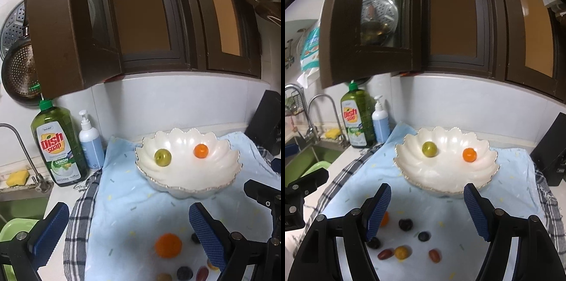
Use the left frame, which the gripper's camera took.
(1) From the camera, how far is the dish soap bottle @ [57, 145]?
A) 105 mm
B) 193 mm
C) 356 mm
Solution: C
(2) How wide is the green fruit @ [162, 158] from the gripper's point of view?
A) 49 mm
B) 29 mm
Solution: A
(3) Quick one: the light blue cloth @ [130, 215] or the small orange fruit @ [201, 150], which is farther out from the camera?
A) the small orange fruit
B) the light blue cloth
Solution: A
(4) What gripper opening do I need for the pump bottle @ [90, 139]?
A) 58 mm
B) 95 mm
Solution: A
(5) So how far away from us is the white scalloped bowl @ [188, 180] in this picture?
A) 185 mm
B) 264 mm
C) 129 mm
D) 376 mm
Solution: D
